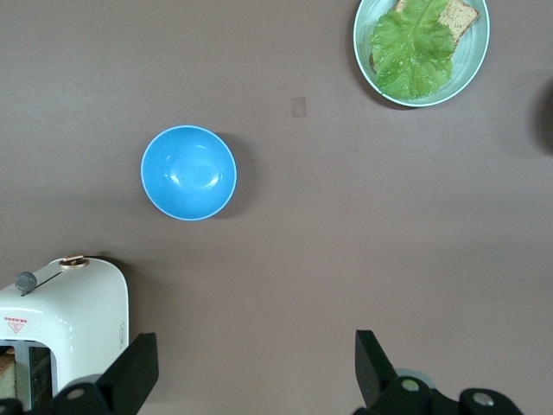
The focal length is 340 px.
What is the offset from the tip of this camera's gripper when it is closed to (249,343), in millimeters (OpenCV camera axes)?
(-42, 167, 415)

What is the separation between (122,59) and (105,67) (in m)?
0.027

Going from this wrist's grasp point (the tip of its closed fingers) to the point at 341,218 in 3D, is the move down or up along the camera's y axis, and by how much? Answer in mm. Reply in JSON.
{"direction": "up", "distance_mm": 51}

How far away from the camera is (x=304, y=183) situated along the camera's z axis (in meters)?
0.532

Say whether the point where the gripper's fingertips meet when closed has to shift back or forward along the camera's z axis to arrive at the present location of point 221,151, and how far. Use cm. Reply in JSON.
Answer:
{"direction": "forward", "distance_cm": 32.1}

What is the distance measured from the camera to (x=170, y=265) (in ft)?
1.806

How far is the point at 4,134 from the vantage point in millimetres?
505

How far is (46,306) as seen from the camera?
15.62 inches

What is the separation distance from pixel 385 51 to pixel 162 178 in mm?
369

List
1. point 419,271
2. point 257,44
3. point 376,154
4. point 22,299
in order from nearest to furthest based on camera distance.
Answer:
point 22,299 < point 257,44 < point 376,154 < point 419,271

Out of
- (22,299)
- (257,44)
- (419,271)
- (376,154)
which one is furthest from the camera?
(419,271)

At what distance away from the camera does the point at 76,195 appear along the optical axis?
525 millimetres

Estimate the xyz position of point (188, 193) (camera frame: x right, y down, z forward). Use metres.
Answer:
(-0.139, -0.028, 0.515)

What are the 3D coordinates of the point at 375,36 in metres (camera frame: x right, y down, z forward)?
(0.133, -0.242, 0.460)

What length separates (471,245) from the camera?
557 millimetres

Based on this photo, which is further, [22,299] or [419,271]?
[419,271]

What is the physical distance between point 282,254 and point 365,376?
0.423 m

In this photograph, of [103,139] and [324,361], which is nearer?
[103,139]

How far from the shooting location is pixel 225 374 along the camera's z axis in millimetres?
588

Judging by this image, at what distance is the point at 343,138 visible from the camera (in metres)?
0.520

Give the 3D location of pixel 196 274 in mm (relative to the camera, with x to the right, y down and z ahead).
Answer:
(-137, 105, 554)

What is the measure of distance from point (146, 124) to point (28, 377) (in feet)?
1.203

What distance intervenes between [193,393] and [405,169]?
0.533 metres

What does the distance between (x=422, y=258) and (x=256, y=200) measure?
0.962ft

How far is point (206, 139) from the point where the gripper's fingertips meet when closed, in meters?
0.370

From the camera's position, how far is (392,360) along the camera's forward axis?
59.1 centimetres

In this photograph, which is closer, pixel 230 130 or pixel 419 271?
pixel 230 130
